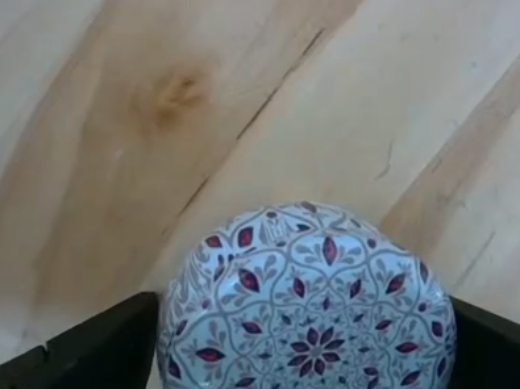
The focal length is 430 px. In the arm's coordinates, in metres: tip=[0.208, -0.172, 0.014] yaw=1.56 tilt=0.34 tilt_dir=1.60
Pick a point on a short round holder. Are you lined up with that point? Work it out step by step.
Short round holder: at (311, 339)
Spot straight below the gripper: (294, 310)
Error right in the image ≈ -0.009 m (as if seen from straight overhead; perspective puts the point's pixel right of the landing spot)
Error up in the image ≈ 0.009 m (as if seen from straight overhead; perspective puts the point's pixel below the landing spot)
Image right, in the arm's axes = (cos(yaw), sin(yaw)) = (cos(1.56), sin(1.56)) = (0.011, 1.000)
Image up, in the arm's axes = (-sin(yaw), cos(yaw)) = (-1.000, 0.011)
Move = error right × image right + error up × image up = -0.009 × (0.011, 1.000) + 0.009 × (-1.000, 0.011) = (-0.009, -0.009) m
New position = tip + move = (0.208, -0.172) + (-0.009, -0.009) = (0.199, -0.181) m
Length of the move = √((-0.009)² + (-0.009)²) = 0.013 m
Lined up (within 0.02 m)? 0.013 < 0.02, so yes
